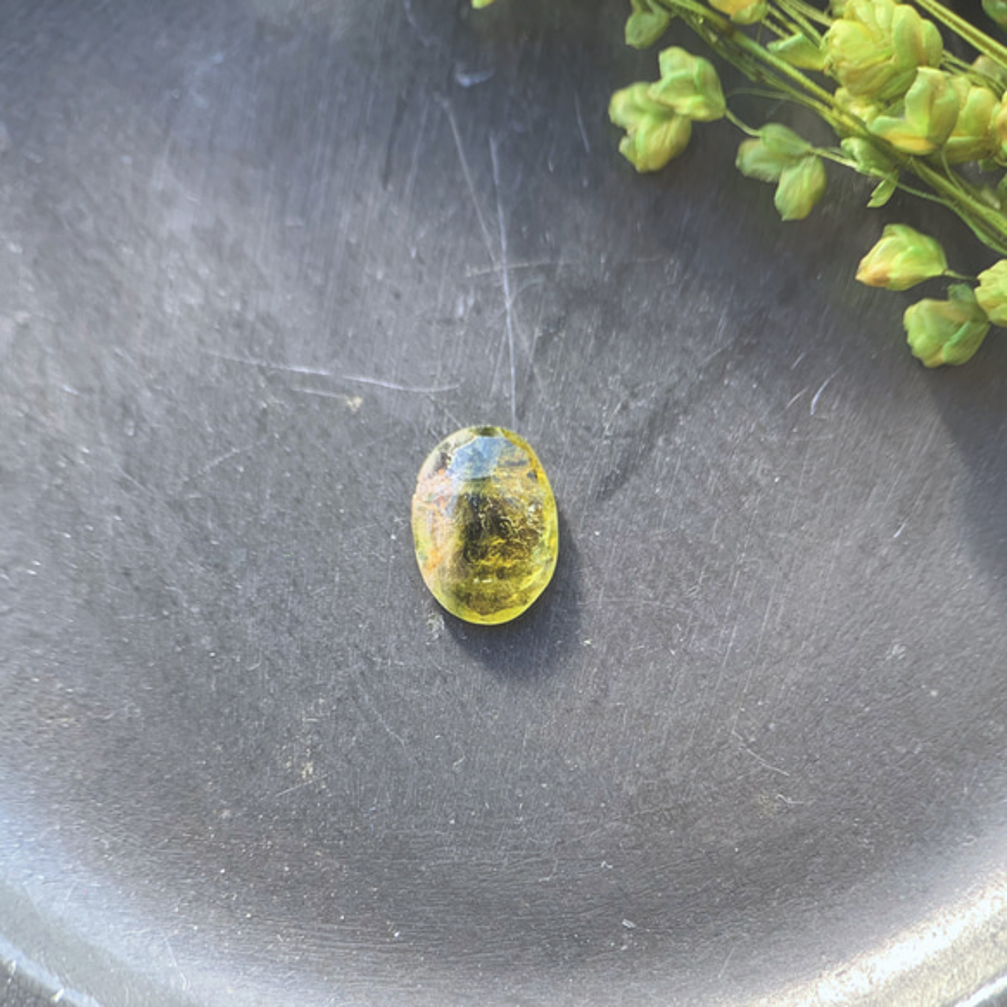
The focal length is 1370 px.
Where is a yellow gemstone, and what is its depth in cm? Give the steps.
Location: (484, 524)
Edges: (477, 427), (493, 622)
Size in pixels = sqrt((493 - 477)**2 + (622 - 427)**2) = 196 px
Physical size ~ 1.0 cm
Depth = focal length * physical size / size in pixels = 1370 * 1.0 / 196 = 7.0 cm
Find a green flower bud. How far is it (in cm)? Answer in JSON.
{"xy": [921, 114], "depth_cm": 6.4}
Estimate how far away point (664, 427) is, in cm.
7.5
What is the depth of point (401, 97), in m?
0.074
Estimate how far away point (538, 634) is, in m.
0.075
